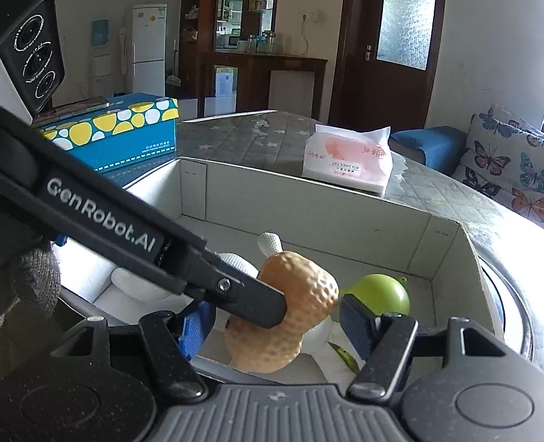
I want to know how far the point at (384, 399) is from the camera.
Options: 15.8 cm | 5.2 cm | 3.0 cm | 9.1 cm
5.2 cm
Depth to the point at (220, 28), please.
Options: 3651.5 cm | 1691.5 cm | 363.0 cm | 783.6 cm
363.0 cm
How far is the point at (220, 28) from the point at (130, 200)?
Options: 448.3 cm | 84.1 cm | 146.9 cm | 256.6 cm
448.3 cm
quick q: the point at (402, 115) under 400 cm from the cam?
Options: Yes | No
Yes
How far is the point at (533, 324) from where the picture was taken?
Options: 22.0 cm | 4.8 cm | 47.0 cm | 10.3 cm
22.0 cm
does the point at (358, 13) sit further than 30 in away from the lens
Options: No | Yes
Yes
